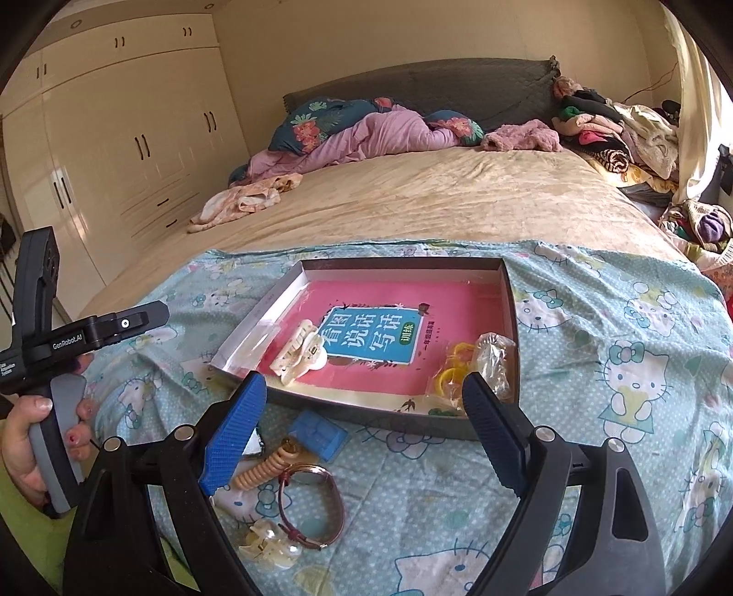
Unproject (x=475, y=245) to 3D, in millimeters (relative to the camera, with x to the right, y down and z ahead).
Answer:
(181, -90, 425)

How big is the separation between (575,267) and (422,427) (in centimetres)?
32.1

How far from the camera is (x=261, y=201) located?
1030mm

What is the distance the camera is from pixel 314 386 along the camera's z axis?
0.272 meters

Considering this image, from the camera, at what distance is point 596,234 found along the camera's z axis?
395 mm

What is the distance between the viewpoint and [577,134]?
1.003 m

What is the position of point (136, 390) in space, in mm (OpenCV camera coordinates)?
(-354, 139, 315)

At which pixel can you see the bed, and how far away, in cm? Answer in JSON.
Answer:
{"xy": [435, 202], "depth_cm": 63.0}

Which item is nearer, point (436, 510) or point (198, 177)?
point (436, 510)

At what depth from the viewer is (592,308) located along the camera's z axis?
253 millimetres

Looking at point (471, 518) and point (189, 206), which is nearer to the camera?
point (471, 518)

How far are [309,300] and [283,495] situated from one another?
26.8 cm

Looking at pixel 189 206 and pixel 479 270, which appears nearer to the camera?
pixel 479 270

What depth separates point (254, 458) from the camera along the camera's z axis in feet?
0.721

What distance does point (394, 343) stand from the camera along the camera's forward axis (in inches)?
11.69

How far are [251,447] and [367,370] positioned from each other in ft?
0.452

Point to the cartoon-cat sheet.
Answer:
(642, 367)

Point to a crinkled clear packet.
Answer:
(495, 362)

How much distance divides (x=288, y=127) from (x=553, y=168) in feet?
4.088

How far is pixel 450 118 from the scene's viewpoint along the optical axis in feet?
3.960

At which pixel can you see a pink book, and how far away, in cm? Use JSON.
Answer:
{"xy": [367, 339], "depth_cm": 30.8}
